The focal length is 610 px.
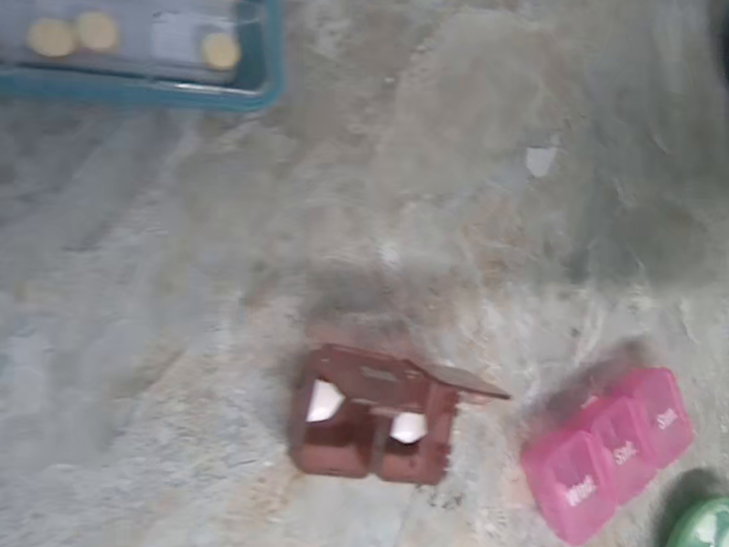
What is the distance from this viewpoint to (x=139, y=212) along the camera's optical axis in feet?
0.745

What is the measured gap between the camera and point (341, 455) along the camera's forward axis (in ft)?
0.766

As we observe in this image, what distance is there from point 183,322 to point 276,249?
0.122 ft

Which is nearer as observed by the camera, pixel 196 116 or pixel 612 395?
pixel 196 116

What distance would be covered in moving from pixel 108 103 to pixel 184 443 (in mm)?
107

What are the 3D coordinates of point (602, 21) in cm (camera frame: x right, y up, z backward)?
(12.2, 12.3, -29.3)

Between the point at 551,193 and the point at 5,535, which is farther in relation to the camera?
the point at 551,193

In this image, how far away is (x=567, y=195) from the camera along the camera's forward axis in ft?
0.927

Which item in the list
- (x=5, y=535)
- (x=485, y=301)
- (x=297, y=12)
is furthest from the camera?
(x=485, y=301)

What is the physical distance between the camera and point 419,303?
10.10 inches

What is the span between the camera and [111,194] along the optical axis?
22.5 centimetres

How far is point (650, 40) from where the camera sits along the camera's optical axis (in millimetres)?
305

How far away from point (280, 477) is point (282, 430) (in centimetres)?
1.5

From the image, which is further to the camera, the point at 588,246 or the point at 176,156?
the point at 588,246

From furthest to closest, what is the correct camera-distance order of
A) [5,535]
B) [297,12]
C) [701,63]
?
[701,63], [297,12], [5,535]

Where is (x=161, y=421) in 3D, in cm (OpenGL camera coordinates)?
(-6.1, -4.4, -22.8)

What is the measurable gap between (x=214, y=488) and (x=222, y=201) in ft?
0.298

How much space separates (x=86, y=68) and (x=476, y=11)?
15.1cm

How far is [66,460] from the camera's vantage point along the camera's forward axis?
0.220 metres

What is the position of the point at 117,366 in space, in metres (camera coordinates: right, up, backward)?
(-0.073, -0.027, -0.224)

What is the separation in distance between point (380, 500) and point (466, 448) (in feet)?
0.129

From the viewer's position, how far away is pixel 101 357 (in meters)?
0.223

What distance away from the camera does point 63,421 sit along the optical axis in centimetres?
22.0
